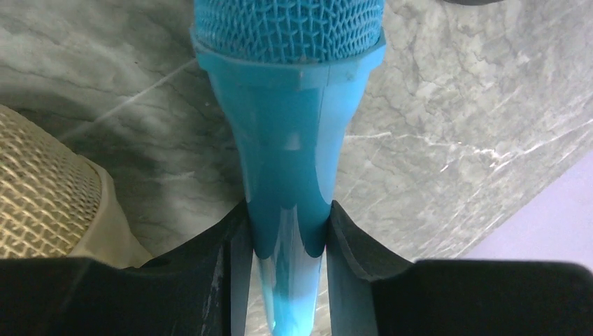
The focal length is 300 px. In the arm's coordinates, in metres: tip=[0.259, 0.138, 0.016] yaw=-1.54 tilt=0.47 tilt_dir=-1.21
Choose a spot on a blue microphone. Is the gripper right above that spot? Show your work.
Blue microphone: pixel (290, 105)
Going straight down, the gripper lands at: (290, 204)
Offset right in the picture ≈ -0.011 m
Offset up in the picture ≈ 0.073 m
Picture right, in the arm's axes = (cos(yaw), sin(yaw)) = (cos(-1.54), sin(-1.54)) = (0.031, -1.000)
Picture up, in the arm's axes = (-sin(yaw), cos(yaw)) = (1.000, 0.031)
Move = offset right × picture right + offset up × picture up = -0.011 × (0.031, -1.000) + 0.073 × (1.000, 0.031) = (0.073, 0.013) m
Target = tip + move = (0.259, 0.138) + (0.073, 0.013) = (0.332, 0.151) m
Distance to move = √(0.073² + 0.013²) = 0.074 m
Lined up (within 0.02 m)? 0.074 ≥ 0.02, so no
